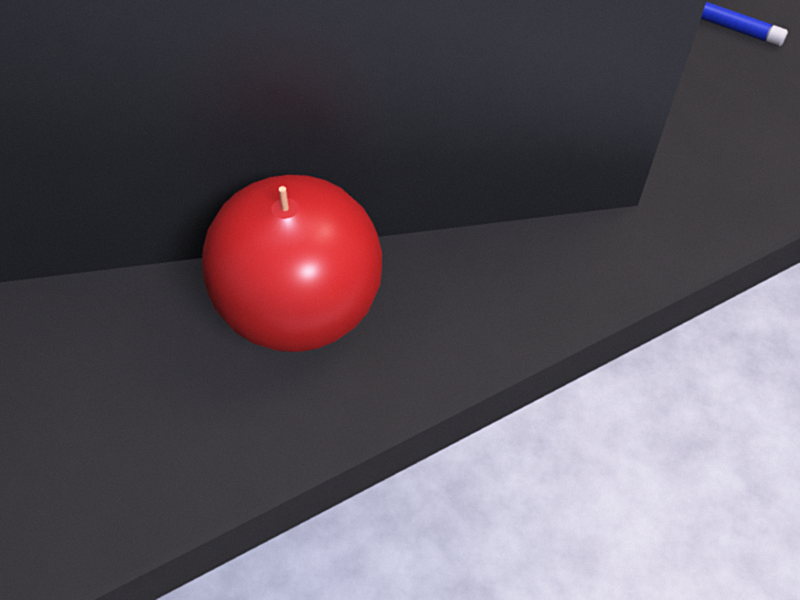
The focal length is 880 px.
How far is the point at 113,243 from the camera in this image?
0.37m

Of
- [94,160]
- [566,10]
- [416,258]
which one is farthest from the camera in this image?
[416,258]

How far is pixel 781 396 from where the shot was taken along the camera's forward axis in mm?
1158

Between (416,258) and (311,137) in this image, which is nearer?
(311,137)

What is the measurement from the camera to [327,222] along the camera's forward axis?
31.7 cm

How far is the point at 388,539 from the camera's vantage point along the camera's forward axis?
104.0 centimetres

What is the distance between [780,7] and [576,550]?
0.71 m

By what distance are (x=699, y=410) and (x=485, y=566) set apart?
356 millimetres

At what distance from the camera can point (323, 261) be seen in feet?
1.03

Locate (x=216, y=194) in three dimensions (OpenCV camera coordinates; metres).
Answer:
(-0.074, -0.043, 0.355)

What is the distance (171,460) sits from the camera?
32.9 cm

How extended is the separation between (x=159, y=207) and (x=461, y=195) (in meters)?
0.13

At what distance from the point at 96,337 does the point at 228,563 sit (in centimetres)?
72.6

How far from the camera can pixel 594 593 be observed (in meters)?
1.00

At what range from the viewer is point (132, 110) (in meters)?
0.31

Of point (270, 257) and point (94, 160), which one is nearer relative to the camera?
point (270, 257)

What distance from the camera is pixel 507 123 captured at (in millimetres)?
350

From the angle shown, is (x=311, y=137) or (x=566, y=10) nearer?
(x=566, y=10)

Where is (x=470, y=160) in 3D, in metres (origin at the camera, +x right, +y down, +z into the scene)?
(0.029, -0.058, 0.363)

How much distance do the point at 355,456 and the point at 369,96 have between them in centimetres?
13.4

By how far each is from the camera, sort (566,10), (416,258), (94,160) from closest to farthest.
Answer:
(566,10) → (94,160) → (416,258)

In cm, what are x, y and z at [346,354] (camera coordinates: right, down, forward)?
(-2.2, 2.2, 35.7)

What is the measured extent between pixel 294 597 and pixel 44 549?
735 millimetres
